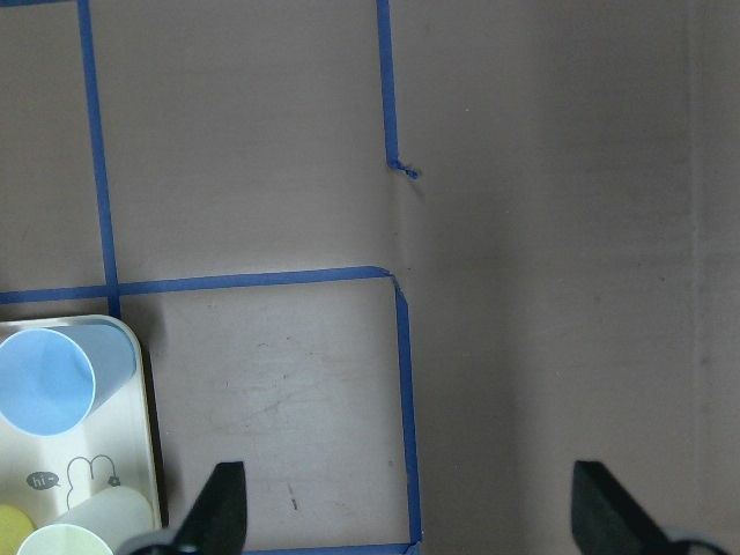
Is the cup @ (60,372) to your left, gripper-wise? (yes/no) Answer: yes
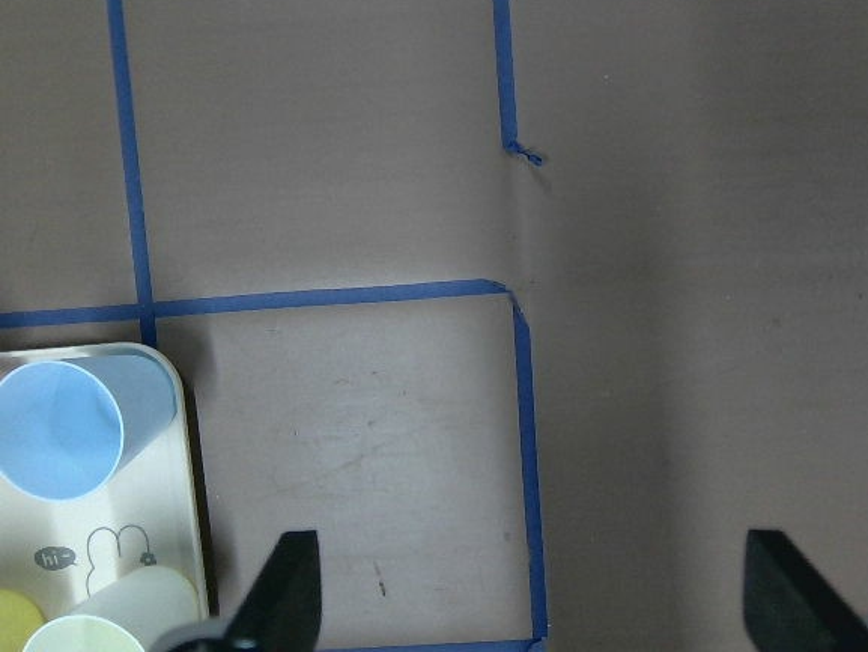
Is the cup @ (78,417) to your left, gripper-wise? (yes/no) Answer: yes
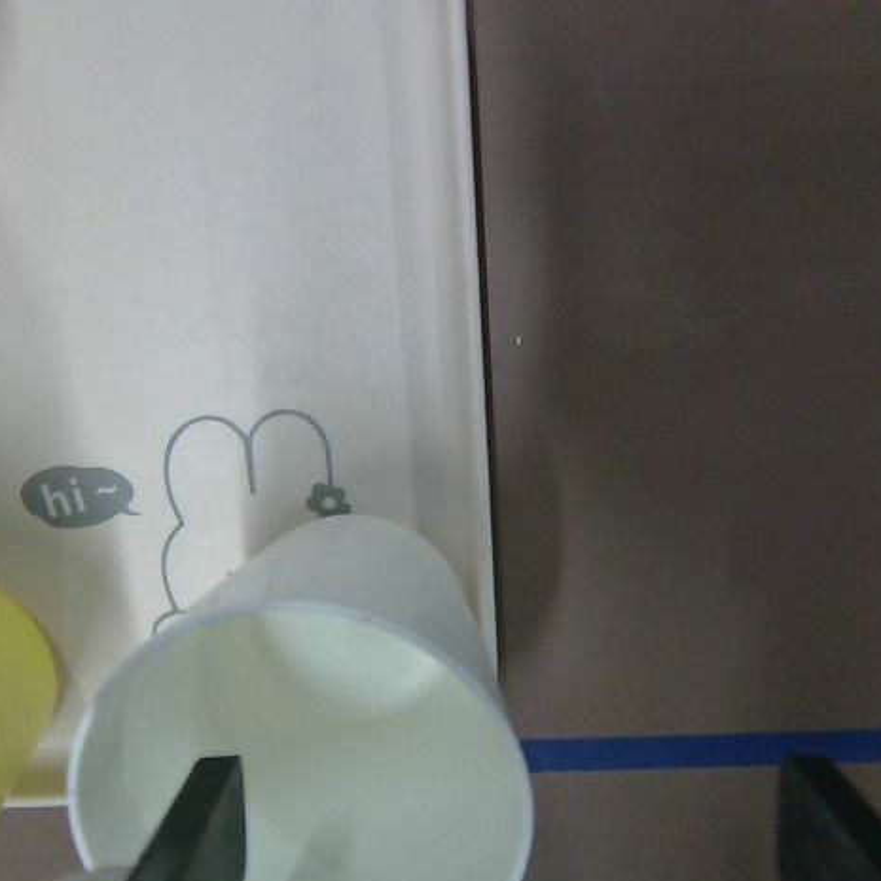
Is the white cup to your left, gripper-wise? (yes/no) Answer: yes
